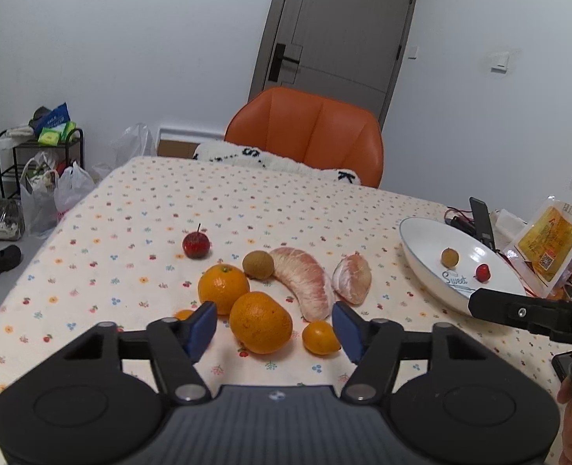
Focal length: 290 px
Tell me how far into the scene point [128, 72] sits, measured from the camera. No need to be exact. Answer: 1.31 m
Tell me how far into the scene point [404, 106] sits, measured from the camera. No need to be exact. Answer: 1.55 m
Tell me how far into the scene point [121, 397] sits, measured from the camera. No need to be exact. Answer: 0.05 m
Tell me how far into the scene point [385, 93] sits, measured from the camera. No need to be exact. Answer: 1.67 m
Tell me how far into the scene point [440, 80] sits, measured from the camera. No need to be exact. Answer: 1.24 m
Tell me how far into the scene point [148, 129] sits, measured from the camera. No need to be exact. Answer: 1.37 m
